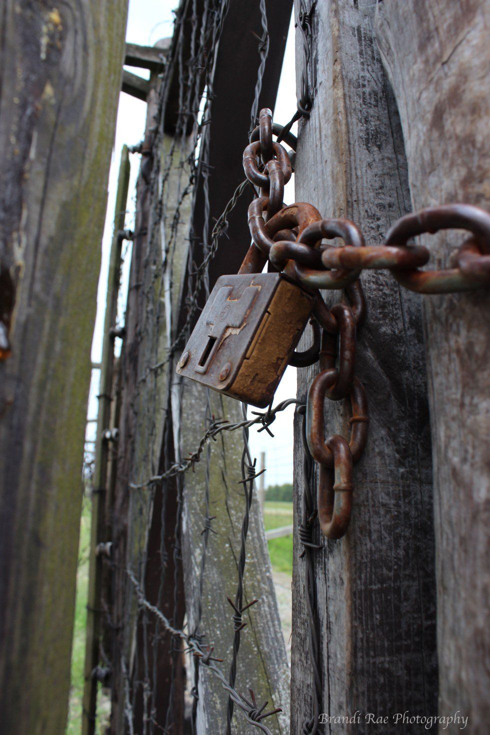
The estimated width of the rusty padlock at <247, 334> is 6 cm.
